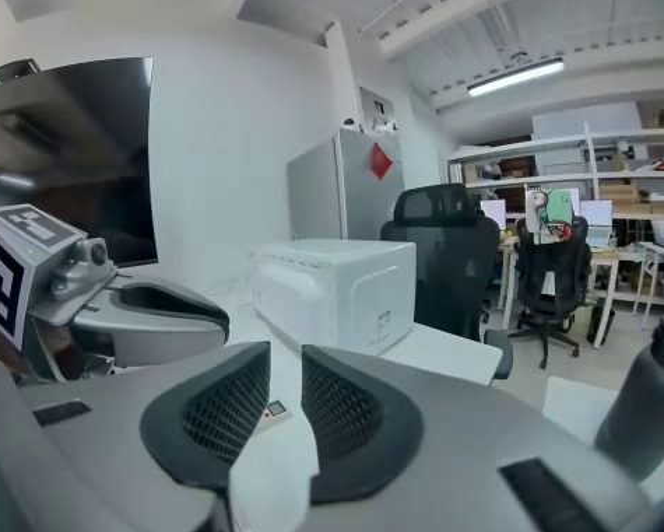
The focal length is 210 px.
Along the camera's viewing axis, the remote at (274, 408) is 0.356 metres out.
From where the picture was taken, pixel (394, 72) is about 1.668 metres away.
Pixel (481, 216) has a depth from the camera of 0.766 metres.
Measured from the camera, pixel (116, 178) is 0.383 metres away.
